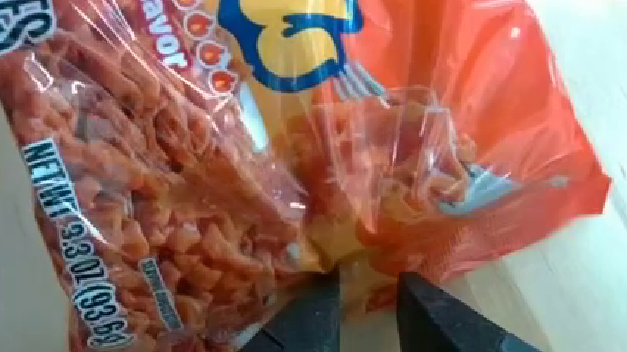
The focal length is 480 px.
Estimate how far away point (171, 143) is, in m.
0.10
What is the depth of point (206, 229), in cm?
9.8
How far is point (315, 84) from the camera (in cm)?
10.2
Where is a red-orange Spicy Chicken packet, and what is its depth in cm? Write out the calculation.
Pixel: (290, 114)
Edge pixels: (31, 183), (547, 53)
Apparent size = √((547 − 31)² + (183 − 53)²) = 532 px
Physical size ≈ 11.7 cm
Distance from the camera = focal length × physical size / apparent size = 480 × 11.7 / 532 = 10.6 cm
